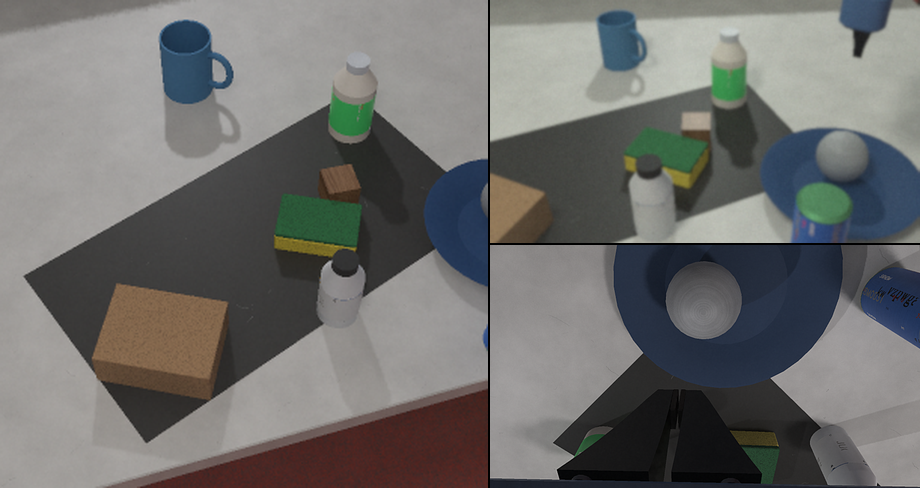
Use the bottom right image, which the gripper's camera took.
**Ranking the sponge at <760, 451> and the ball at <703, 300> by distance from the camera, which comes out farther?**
the sponge

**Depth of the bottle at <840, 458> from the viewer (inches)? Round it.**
13 in

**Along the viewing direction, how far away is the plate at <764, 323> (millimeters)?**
304 mm

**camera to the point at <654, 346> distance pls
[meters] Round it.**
0.30 m

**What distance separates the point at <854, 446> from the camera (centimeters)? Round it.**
35 cm

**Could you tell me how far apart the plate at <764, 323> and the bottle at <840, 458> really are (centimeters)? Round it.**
18 cm

